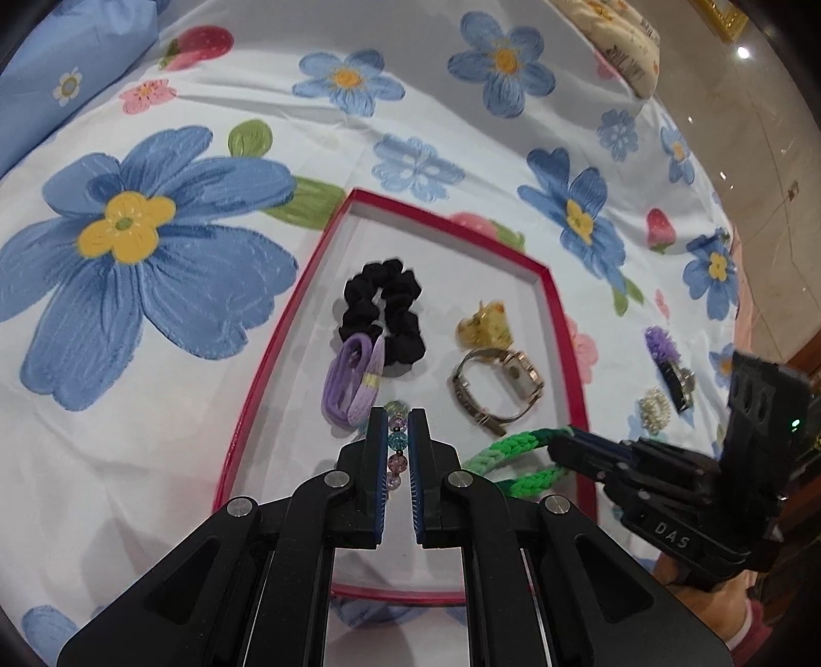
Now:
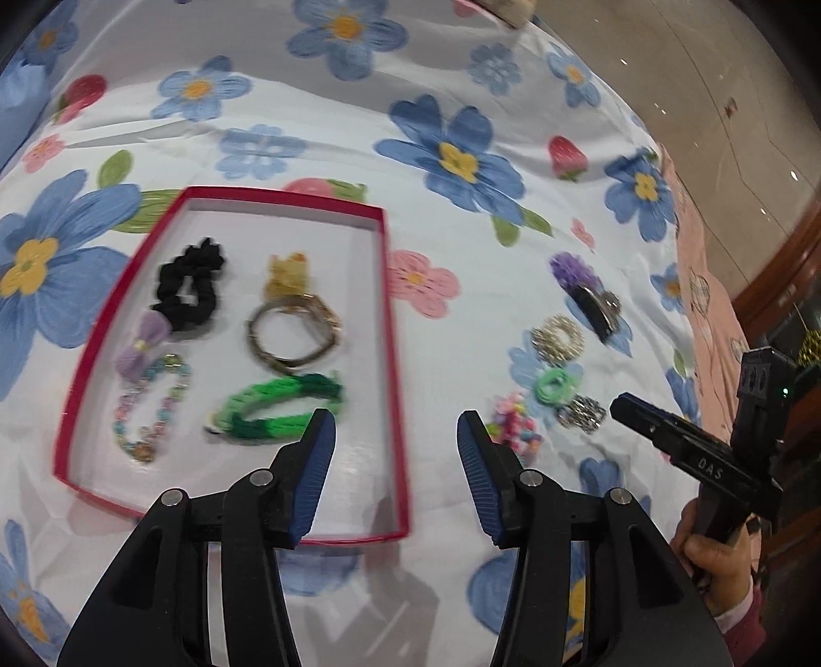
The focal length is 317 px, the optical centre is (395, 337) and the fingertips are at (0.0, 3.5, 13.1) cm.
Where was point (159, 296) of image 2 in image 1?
[346, 317]
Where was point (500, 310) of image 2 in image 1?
[622, 380]
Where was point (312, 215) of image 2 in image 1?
[485, 256]
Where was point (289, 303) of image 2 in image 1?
[488, 354]
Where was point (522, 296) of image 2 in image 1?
[633, 367]
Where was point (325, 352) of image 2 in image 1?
[526, 411]
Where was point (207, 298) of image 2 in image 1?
[414, 334]
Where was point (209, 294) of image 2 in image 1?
[415, 330]
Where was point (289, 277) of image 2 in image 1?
[495, 328]
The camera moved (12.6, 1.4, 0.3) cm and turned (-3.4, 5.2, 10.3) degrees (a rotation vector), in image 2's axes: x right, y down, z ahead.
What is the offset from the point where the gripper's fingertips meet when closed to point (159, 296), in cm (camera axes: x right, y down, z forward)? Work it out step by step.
Same point in image 1: (346, 317)
Lens distortion: too large to triangulate
Depth ≈ 18.1 cm
Right of the camera ≈ -17.1 cm
Down from the camera ≈ -3.0 cm
Offset = (right, down, depth) − fingertips = (-17.1, -3.0, 18.1) − (0.0, 3.5, 13.1) = (-17.1, -6.5, 5.0) cm
Between the fingers? no
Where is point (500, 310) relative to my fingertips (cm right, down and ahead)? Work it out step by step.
Same point in image 1: (622, 380)
Lens distortion: too large to triangulate
Depth ≈ 31.2 cm
Right of the camera ≈ 10.7 cm
Down from the camera ≈ -2.8 cm
Offset = (right, down, depth) − fingertips = (10.7, -2.8, 31.2) − (0.0, 3.5, 13.1) = (10.7, -6.3, 18.1) cm
Between the fingers? no
